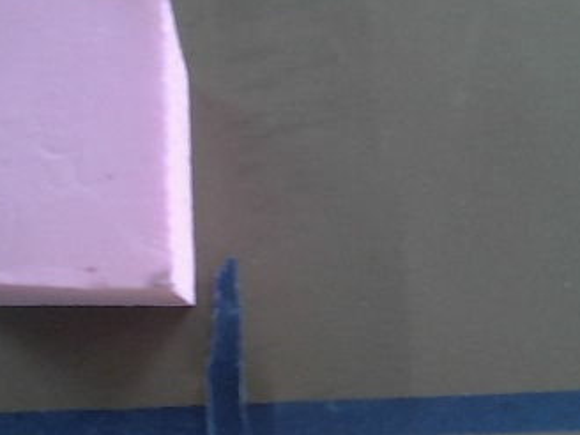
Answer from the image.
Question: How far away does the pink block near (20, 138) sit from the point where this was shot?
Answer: Approx. 150 mm.

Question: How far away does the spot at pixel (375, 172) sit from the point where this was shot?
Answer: Approx. 213 mm.

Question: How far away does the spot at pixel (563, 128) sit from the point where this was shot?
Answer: Approx. 218 mm.

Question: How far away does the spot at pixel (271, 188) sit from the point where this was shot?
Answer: Approx. 211 mm.

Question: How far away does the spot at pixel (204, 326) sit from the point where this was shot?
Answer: Approx. 204 mm.

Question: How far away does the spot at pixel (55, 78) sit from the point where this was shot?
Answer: Approx. 153 mm.

